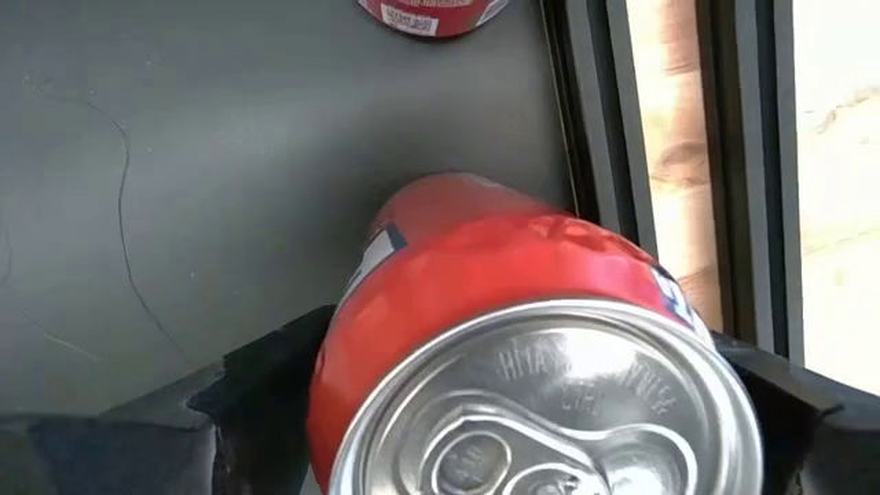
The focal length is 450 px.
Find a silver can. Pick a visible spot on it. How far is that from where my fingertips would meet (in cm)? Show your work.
Where the fingertips would meet: pixel (489, 325), depth ≈ 10.9 cm
Silver can: pixel (567, 399), depth ≈ 6.1 cm
Ahead = object depth - fingertip depth = 6.1 - 10.9 = -4.8 cm
Right of the fingertips ≈ 0.6 cm
Down from the fingertips ≈ 0.2 cm
Straight-line distance = √(ahead² + right² + down²) = √((-4.8)² + 0.6² + 0.2²) = 4.8 cm
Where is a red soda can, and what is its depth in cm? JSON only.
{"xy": [524, 376], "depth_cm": 5.9}
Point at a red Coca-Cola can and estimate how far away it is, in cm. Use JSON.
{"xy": [454, 21], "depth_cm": 13.2}
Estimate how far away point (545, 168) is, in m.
0.17
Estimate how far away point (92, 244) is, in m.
0.16
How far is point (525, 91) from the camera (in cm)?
16.6
